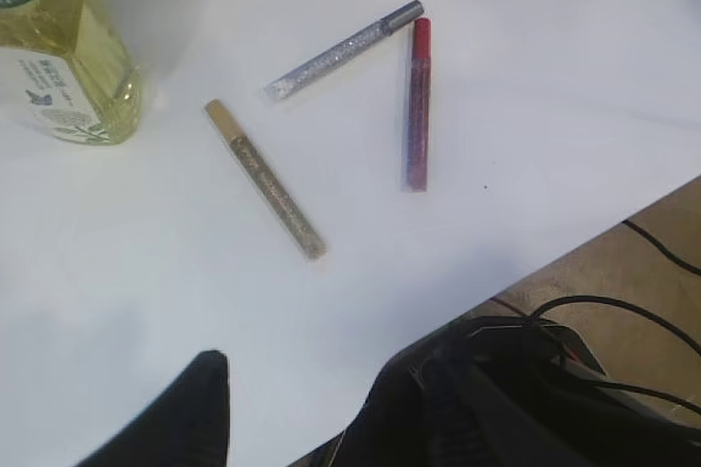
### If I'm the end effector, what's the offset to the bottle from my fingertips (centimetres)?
13.2 cm to the left / 5.2 cm up / 19.8 cm forward

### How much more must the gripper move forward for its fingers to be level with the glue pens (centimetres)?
29.0 cm

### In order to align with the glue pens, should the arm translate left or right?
Left

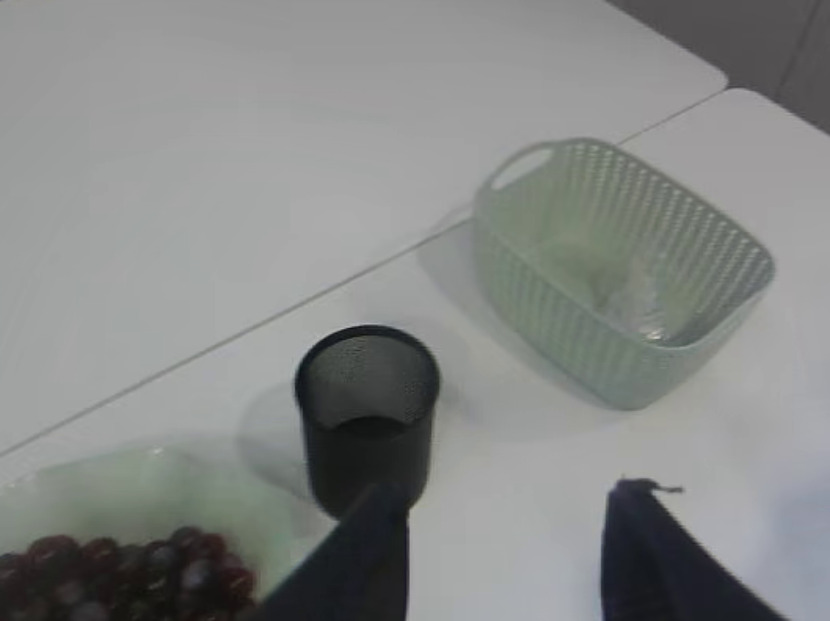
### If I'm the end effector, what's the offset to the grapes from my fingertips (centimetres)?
19.3 cm to the left / 18.0 cm down / 20.2 cm forward

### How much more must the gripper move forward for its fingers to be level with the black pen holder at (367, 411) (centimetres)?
37.1 cm

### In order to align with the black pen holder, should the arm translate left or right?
Left

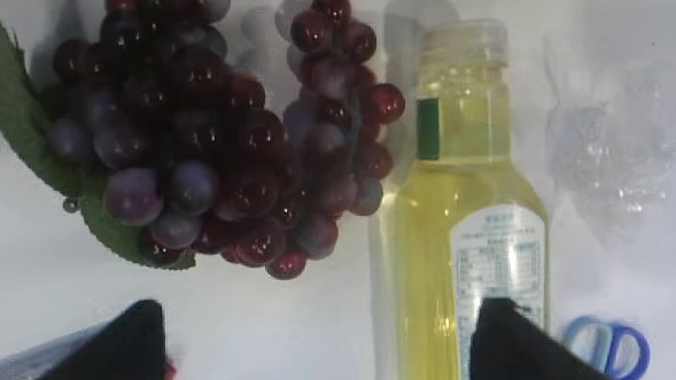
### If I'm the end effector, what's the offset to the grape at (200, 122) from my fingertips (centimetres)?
3.8 cm to the left / 2.7 cm up / 7.7 cm forward

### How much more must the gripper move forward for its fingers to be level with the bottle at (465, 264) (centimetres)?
10.4 cm

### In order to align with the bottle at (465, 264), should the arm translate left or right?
Right

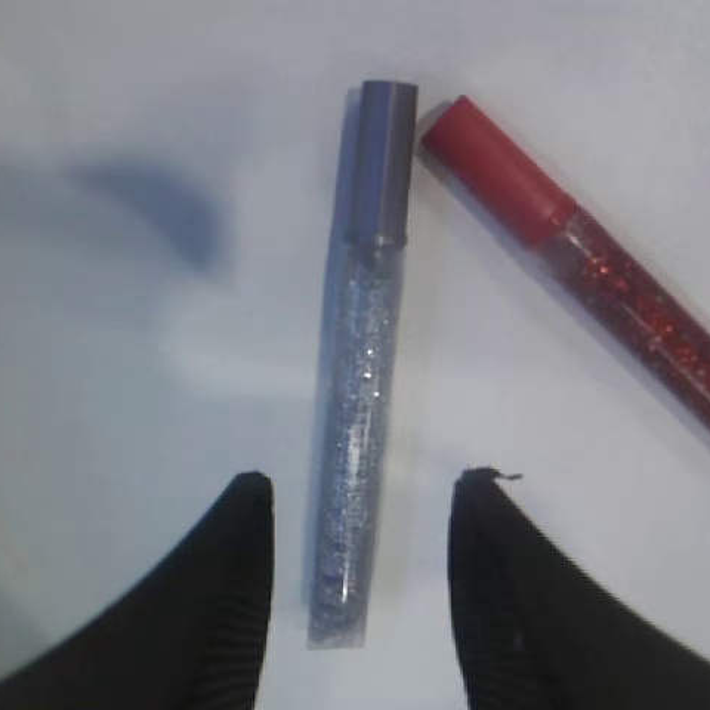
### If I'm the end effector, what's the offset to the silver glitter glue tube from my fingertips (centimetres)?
0.0 cm to the right / 0.7 cm up / 4.6 cm forward

